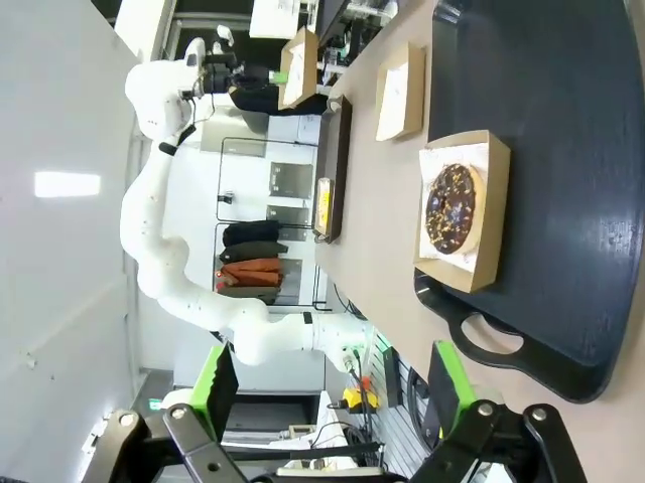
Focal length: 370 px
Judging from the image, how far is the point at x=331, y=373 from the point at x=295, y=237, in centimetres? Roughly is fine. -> roughly 172 cm
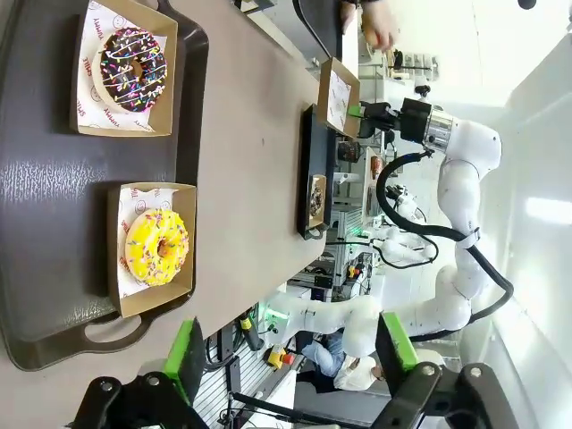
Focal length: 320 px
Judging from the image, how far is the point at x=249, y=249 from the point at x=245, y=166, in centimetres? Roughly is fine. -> roughly 17 cm
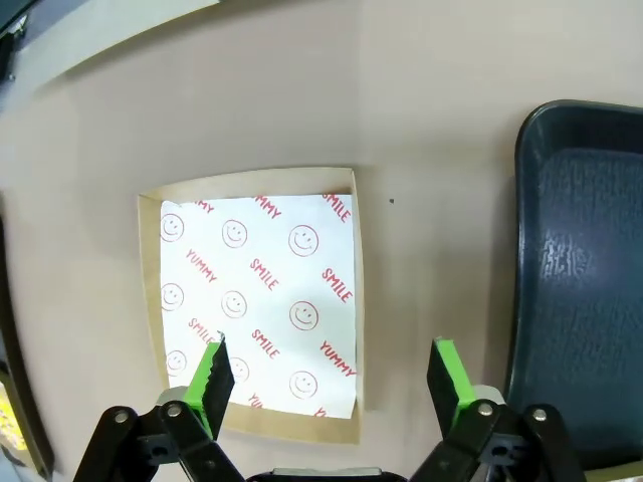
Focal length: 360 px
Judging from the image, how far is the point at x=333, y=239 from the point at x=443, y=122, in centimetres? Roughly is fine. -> roughly 9 cm
